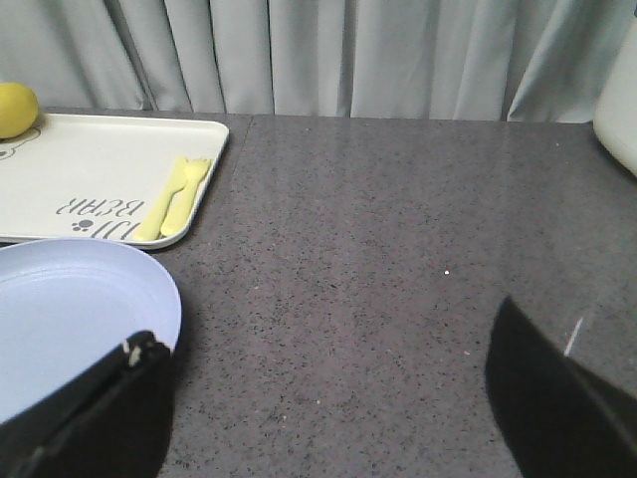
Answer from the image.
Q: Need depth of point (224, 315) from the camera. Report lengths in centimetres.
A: 40.5 cm
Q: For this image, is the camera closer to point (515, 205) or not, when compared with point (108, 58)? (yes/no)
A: yes
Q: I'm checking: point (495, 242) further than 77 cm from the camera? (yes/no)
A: no
